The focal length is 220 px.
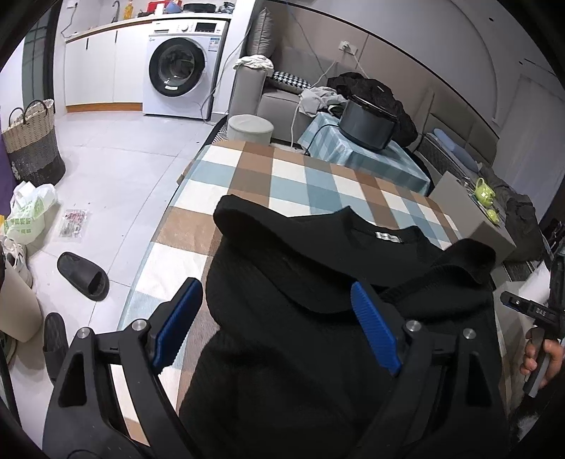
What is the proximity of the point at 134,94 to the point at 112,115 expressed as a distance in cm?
33.1

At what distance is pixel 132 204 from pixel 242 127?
0.88 metres

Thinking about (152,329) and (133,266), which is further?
(133,266)

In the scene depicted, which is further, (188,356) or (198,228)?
(198,228)

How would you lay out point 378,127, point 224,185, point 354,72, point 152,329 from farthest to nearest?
point 354,72 > point 378,127 > point 224,185 > point 152,329

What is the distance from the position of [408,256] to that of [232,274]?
1.093 ft

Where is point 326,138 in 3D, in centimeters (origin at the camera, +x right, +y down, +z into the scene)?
(31.0, -51.1, 123.0)

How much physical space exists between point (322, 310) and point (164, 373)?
187 mm

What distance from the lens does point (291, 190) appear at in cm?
43.3

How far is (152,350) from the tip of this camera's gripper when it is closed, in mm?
85

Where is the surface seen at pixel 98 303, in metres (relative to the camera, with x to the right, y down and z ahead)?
(-0.671, 0.306, 0.576)

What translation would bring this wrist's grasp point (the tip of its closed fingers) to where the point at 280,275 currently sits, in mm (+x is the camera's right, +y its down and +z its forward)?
(7, 26, 115)

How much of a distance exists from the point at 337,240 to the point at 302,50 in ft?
7.97

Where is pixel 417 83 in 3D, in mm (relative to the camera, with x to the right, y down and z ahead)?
(1832, -1797, 1911)

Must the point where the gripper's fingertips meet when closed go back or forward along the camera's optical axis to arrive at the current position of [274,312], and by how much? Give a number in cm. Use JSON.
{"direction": "forward", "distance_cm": 8.9}

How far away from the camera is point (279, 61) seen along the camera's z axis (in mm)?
1895

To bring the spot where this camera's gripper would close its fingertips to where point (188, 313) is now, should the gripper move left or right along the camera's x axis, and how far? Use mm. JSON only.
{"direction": "left", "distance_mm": 41}

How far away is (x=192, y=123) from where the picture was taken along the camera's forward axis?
69.69 inches

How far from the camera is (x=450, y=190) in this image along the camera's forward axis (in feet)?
2.70

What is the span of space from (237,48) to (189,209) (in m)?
1.90

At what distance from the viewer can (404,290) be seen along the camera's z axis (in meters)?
0.26

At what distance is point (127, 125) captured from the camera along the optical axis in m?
1.53

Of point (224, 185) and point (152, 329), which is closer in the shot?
point (152, 329)

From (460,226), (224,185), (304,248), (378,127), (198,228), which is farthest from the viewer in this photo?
(378,127)

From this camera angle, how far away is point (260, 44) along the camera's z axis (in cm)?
150.7

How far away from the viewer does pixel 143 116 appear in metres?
1.70

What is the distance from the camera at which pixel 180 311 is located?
3.22 inches
